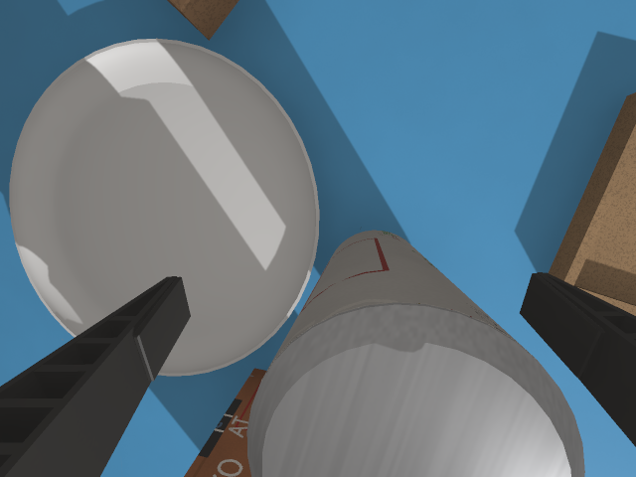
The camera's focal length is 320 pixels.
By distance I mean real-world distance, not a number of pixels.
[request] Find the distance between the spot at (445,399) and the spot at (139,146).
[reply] around 20.4 cm
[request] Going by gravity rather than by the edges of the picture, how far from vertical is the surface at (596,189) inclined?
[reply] around 0 deg
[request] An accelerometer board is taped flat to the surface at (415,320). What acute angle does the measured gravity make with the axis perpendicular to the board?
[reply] around 45 deg
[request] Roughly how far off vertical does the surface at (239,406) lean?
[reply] around 0 deg
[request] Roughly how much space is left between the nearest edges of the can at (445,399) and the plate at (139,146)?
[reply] around 0.7 cm
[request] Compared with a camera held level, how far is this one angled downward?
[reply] around 79 deg
